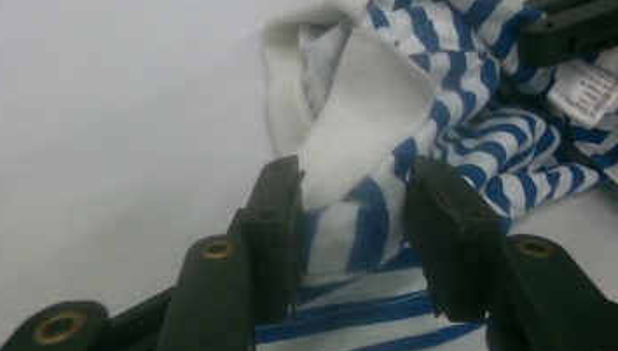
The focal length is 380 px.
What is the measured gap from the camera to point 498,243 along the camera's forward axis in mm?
69

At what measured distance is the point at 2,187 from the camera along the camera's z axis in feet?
0.482

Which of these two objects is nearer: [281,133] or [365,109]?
[365,109]

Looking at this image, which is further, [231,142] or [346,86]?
[231,142]

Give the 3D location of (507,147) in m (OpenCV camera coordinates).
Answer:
(0.079, -0.011, 0.148)

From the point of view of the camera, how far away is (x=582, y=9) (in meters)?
0.147

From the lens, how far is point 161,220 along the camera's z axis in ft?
0.493

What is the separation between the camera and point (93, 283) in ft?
0.444

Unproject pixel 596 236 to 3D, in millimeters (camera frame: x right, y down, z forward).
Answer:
(138, 29, 178)

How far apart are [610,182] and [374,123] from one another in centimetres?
17.1

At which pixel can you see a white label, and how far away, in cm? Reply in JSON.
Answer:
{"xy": [592, 93], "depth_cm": 16.2}

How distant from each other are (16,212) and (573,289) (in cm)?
17.3

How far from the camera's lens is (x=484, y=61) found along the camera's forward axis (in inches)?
6.04

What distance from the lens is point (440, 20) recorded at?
0.143 metres

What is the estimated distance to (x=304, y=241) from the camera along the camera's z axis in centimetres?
9.4

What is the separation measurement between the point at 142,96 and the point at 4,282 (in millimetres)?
91
